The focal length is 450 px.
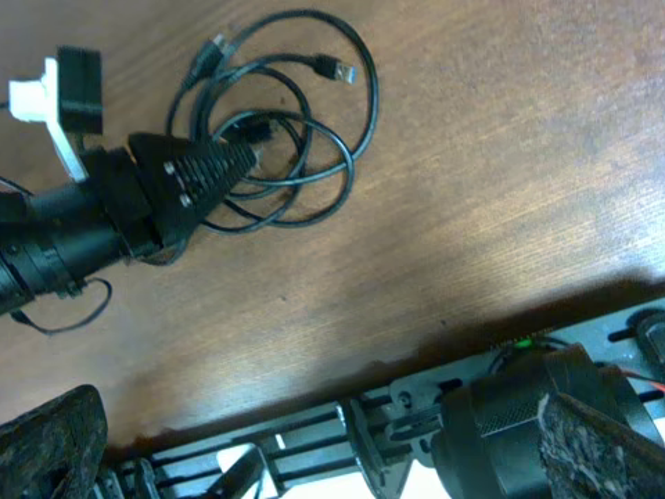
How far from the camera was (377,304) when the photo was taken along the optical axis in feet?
1.171

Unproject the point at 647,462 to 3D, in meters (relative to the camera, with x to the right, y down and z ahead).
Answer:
(0.046, 0.031, 0.066)

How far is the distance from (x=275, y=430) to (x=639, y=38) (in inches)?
15.19

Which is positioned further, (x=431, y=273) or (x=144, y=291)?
(x=144, y=291)

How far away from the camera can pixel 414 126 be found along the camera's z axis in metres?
0.335

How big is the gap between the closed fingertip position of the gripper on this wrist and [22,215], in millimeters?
224

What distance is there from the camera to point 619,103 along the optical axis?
0.951ft

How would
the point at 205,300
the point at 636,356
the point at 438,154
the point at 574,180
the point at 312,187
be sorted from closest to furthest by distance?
the point at 636,356 < the point at 574,180 < the point at 438,154 < the point at 312,187 < the point at 205,300

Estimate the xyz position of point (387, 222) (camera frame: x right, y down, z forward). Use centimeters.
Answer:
(4.2, -2.1, 34.8)

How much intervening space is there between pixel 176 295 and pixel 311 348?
0.466 feet

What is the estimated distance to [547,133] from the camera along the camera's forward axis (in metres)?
0.306

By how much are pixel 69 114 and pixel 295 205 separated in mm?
174

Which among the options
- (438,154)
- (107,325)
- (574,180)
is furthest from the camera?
(107,325)

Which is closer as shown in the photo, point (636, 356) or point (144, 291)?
point (636, 356)

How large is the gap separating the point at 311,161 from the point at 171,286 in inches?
7.18

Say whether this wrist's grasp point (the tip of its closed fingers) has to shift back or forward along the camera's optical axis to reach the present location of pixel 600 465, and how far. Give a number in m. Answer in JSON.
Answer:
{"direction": "back", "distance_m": 0.019}

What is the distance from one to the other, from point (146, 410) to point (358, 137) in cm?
34.0

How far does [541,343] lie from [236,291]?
0.811 feet

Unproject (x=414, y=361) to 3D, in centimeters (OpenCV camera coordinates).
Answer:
(6.4, 8.7, 35.1)

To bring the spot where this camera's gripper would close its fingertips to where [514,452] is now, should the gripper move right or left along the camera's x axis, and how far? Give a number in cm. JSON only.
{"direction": "right", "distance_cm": 7.4}

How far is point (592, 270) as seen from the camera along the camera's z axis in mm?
304

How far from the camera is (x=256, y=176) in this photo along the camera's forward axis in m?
0.383

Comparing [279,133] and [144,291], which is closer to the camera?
[279,133]

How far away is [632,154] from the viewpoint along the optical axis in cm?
29.0

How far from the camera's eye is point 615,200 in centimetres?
29.6

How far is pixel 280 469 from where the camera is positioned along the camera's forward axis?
0.380 m

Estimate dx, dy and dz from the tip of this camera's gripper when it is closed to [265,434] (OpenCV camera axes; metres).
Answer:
(-0.056, 0.123, 0.286)
